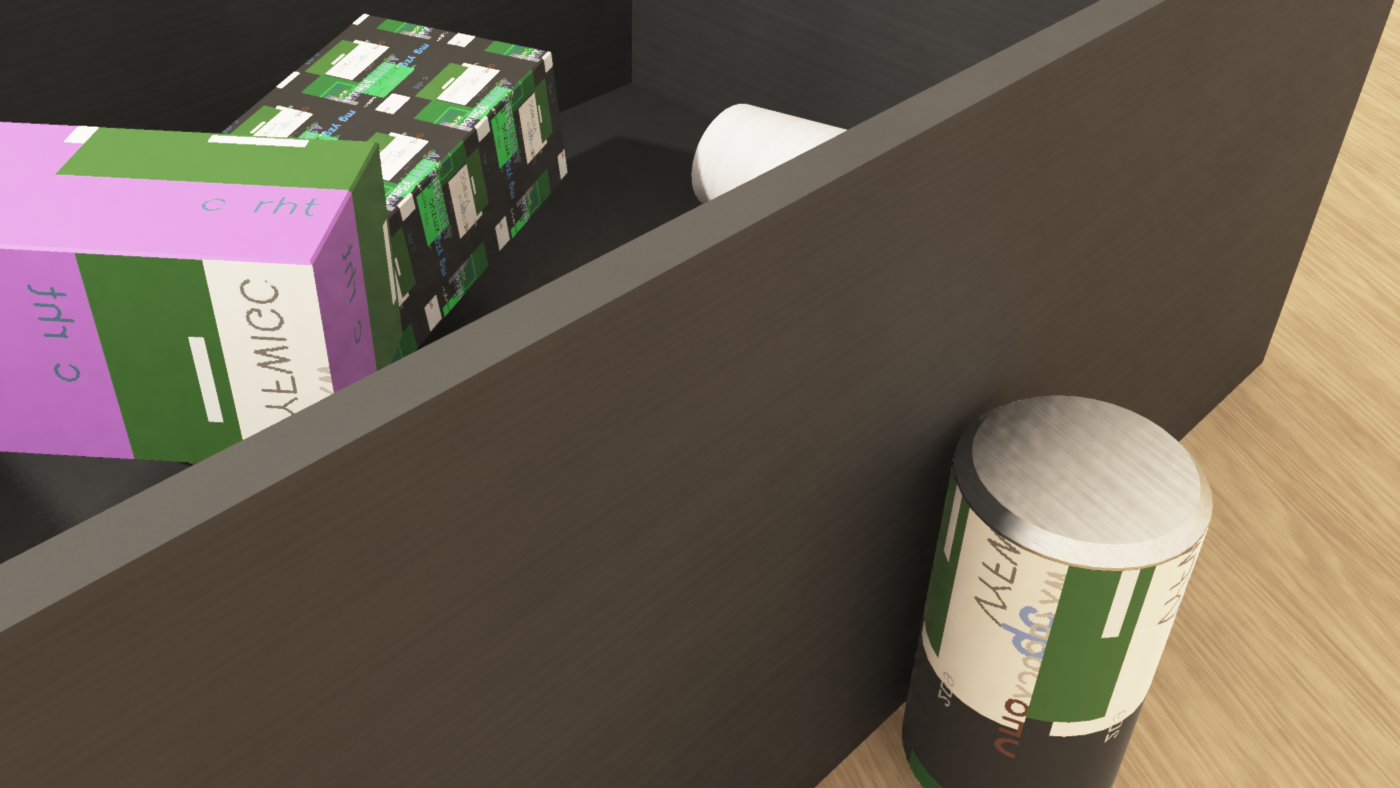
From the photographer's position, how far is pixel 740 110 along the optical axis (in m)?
0.619

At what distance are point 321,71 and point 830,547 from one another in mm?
321

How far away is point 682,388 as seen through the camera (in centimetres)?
25.3

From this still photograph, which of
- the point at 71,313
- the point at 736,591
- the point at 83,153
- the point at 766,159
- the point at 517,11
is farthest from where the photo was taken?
the point at 517,11

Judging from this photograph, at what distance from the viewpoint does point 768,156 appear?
23.27 inches

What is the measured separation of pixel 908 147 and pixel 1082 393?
17.9 centimetres

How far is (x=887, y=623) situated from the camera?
1.281 ft

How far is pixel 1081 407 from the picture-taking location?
1.191 ft

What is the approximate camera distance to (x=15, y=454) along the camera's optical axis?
51.4 cm

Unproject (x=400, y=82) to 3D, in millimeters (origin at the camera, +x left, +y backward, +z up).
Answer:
(119, -527, 124)

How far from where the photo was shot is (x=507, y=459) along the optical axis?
0.223m

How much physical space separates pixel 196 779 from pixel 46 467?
0.353 meters

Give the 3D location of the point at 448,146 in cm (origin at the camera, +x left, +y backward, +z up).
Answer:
(9.3, -49.4, 9.2)

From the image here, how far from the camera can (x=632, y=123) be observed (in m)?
0.744

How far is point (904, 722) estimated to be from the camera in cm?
41.5

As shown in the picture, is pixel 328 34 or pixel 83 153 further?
pixel 328 34

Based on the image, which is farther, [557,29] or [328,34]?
[557,29]

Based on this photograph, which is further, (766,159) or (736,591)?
(766,159)

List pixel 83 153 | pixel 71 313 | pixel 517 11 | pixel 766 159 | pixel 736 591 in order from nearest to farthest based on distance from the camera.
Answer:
pixel 736 591
pixel 71 313
pixel 83 153
pixel 766 159
pixel 517 11

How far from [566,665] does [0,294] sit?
189 mm

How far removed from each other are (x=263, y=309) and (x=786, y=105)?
1.371 feet

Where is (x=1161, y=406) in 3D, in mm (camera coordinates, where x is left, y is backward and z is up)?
(-174, -501, -5)

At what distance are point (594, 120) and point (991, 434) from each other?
0.447 meters
